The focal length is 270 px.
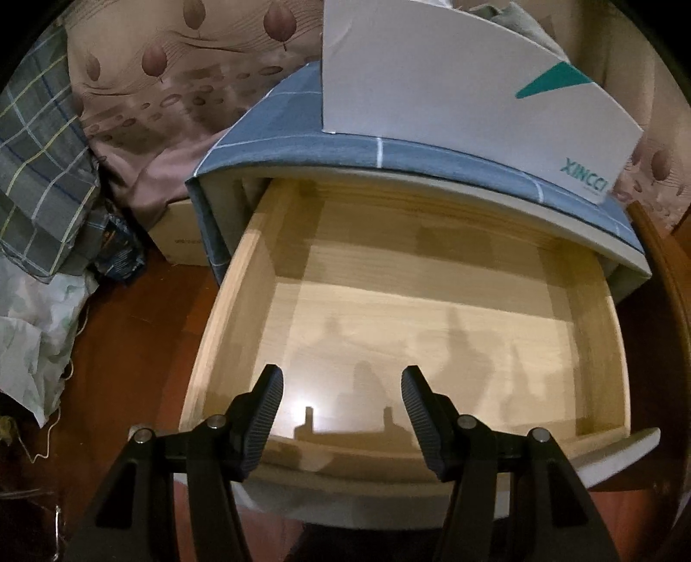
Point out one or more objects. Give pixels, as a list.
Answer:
- wooden drawer [595,346]

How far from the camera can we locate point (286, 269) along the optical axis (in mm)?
284

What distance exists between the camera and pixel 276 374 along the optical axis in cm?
10.9

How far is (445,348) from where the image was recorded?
9.75 inches

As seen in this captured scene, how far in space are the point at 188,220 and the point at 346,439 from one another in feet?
1.78

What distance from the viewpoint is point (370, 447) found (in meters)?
0.20

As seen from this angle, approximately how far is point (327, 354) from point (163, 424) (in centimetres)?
52.6

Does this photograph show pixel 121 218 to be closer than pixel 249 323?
No

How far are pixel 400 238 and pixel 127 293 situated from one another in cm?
80.5

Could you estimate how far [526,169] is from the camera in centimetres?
17.1

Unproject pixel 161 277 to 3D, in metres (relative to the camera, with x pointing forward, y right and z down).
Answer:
(0.660, -0.534, -0.058)

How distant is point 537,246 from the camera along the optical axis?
0.32m

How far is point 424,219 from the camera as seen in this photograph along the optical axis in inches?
13.04

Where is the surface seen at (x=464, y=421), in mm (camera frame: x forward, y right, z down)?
(74, 41, 41)

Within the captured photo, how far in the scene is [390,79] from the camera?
0.440ft

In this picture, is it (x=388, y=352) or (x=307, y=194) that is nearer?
(x=388, y=352)

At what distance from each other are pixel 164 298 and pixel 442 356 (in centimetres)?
71.1

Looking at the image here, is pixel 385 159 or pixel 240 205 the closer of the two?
pixel 385 159
